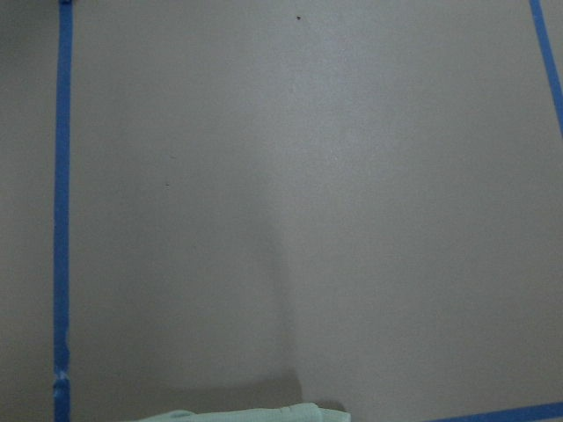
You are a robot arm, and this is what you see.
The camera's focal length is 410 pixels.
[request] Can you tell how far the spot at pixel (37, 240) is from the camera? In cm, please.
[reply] About 28.3 centimetres
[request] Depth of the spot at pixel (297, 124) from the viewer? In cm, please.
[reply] About 31.9 centimetres
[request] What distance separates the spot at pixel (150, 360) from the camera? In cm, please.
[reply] About 27.3 centimetres
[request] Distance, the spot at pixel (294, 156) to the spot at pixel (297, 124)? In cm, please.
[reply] About 2.7 centimetres
